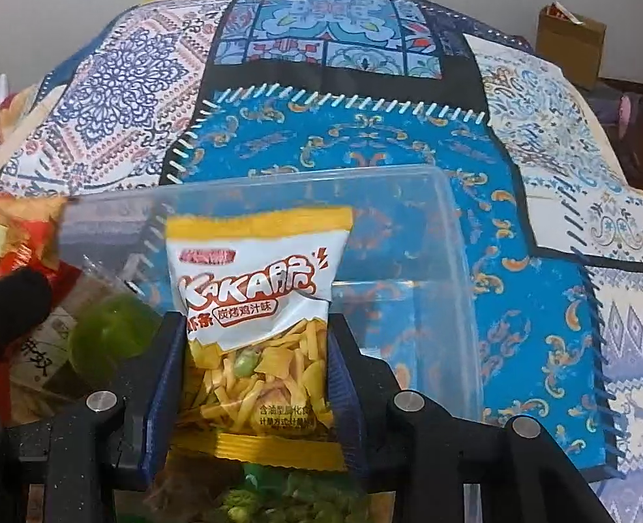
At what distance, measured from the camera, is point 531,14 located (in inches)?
39.93

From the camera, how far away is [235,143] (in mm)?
259

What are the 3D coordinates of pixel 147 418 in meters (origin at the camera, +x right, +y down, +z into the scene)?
(-0.033, 0.032, 0.071)

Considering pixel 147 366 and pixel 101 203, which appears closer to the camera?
pixel 147 366

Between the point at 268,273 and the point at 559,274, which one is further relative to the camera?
the point at 559,274

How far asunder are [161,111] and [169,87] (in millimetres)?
25

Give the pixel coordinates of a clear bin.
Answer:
(449, 266)

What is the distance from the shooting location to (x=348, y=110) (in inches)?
10.86

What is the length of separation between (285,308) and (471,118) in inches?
9.18

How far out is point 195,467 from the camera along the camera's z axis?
0.11 m

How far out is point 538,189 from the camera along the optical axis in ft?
0.72

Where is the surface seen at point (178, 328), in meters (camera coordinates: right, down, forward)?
(-0.038, 0.018, 0.103)

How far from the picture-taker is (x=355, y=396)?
8.4 cm

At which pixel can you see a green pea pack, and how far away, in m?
[299, 520], 0.094 m

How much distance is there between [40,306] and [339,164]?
0.607 ft

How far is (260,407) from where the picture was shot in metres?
0.10

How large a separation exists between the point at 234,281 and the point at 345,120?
0.631 ft

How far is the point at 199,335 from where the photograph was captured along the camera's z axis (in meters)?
0.11

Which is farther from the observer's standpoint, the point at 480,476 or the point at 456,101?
the point at 456,101

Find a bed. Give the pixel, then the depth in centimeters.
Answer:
(391, 135), 25.9 centimeters
